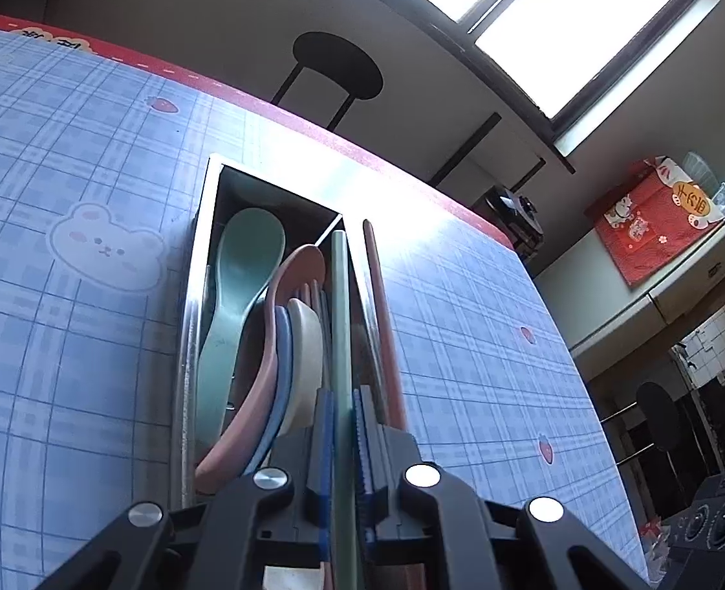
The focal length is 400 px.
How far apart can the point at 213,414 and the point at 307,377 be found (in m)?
0.043

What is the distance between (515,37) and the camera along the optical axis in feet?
3.821

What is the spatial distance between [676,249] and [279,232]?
1.732 m

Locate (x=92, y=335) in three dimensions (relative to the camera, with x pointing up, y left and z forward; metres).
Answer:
(-0.017, 0.116, 0.142)

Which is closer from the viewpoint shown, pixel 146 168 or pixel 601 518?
pixel 146 168

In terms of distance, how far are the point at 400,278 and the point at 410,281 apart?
1.2 centimetres

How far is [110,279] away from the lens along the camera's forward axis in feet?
0.535

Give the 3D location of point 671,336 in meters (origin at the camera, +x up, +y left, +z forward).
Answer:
(-0.212, -1.687, 1.675)

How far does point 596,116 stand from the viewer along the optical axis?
4.514 feet

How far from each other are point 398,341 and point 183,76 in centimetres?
32.5

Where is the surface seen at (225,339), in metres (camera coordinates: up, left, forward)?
(-0.019, 0.059, 0.164)

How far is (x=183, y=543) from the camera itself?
0.202 ft

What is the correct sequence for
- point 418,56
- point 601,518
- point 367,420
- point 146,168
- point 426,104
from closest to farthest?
point 367,420
point 146,168
point 601,518
point 418,56
point 426,104

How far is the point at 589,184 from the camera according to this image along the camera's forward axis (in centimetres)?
160.3

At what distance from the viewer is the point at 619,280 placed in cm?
147.7

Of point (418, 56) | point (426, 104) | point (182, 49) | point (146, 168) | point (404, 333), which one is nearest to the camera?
point (146, 168)

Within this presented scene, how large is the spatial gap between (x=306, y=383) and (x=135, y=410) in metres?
0.073

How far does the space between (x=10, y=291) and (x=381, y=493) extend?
16.8 centimetres

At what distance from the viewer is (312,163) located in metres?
0.363

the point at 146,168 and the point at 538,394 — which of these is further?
the point at 538,394

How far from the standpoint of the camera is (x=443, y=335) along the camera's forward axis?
0.321m

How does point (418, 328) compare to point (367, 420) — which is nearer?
point (367, 420)

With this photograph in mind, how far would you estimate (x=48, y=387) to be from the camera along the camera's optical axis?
0.379ft
